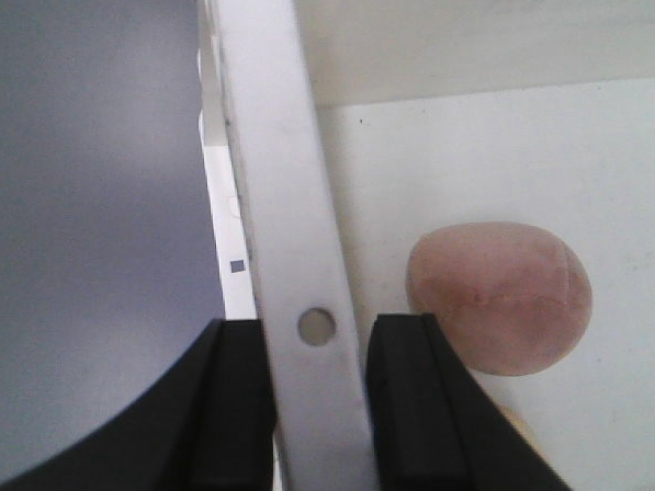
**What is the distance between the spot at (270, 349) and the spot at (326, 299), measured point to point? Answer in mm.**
11 mm

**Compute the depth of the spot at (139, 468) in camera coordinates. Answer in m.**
0.065 m

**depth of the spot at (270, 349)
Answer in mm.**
83 mm

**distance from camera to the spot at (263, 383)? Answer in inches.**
3.5 in

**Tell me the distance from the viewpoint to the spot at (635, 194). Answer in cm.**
36.6 cm

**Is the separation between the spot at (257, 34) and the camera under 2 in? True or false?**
false

